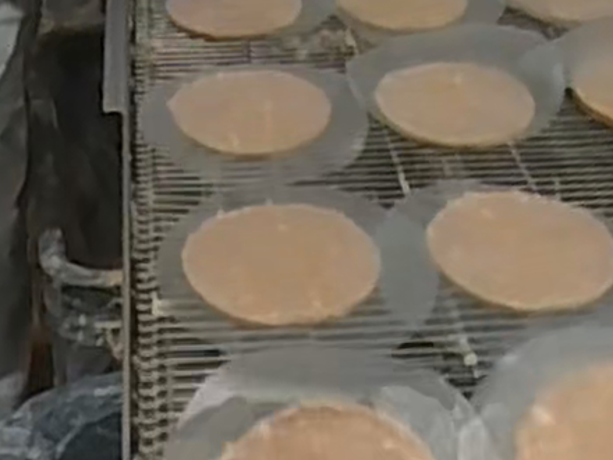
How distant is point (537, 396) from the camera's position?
1.298 ft

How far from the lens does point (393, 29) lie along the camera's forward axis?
68.5 cm

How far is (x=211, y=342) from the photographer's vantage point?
0.443 metres

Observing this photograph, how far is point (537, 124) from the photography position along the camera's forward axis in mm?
594

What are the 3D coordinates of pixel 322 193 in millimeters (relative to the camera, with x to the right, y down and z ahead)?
(8, -18, 527)

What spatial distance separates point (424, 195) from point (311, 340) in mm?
116

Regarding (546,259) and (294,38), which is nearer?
(546,259)

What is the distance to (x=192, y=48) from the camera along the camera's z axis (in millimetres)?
667

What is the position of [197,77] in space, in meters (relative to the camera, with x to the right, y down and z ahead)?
(-0.063, -0.088, 0.615)

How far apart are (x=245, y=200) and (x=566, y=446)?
207mm

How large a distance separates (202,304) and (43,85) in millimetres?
689

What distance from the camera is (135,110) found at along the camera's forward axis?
1.944 feet

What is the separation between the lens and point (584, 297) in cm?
47.4

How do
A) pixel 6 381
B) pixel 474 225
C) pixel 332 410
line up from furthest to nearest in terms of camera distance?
pixel 6 381, pixel 474 225, pixel 332 410

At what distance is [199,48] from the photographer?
2.191ft

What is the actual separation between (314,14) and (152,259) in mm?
271

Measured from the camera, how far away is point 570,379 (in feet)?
1.314

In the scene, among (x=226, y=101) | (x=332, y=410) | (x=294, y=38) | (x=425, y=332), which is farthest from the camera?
(x=294, y=38)

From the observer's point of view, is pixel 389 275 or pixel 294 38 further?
pixel 294 38

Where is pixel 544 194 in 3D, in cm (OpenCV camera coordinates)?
(11.8, -1.8, 54.0)

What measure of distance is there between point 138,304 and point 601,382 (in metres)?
0.195

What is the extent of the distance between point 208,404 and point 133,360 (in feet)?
0.224
